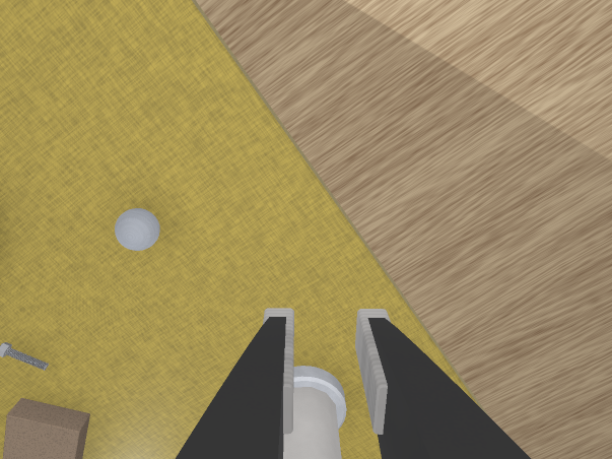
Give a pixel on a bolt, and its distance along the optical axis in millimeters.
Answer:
(19,355), 439 millimeters

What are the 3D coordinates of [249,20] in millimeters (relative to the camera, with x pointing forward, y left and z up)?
(916, 121, 445)

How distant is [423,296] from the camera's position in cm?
115.2

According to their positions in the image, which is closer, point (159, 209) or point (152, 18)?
point (152, 18)

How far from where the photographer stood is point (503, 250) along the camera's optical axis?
1109 mm

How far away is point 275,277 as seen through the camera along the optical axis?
16.57 inches

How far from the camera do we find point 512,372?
124.2 cm

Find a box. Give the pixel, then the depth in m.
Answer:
(44, 438), 0.454 m

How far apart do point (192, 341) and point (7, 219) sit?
0.21m

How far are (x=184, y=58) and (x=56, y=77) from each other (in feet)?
0.36

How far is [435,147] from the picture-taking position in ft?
3.33

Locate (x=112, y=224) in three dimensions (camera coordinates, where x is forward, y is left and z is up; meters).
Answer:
(0.400, 0.181, 0.004)

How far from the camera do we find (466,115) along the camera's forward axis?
0.99 m

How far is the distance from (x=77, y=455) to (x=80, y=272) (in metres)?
0.22

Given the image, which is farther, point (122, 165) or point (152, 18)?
point (122, 165)

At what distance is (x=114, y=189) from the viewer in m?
0.39

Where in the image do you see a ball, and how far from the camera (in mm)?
[137,228], 364 mm

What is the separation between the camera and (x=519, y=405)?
1.28 meters

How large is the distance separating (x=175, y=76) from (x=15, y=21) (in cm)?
13.0
